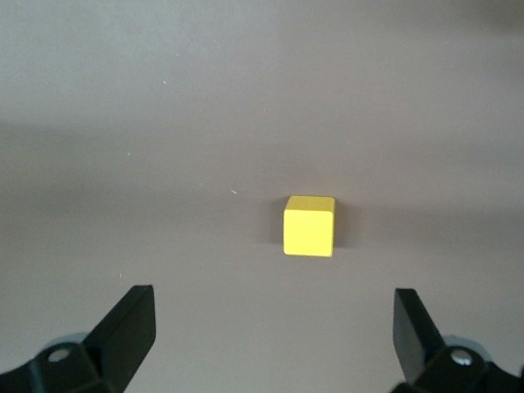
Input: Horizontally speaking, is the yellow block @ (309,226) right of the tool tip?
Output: Yep.
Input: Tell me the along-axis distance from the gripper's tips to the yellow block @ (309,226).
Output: Approx. 9.8 inches.
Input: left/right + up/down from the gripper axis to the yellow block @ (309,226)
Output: Right: 0.7 inches, down: 1.8 inches.
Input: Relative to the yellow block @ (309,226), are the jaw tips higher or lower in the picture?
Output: Lower.
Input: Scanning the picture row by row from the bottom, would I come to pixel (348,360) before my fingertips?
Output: Yep.
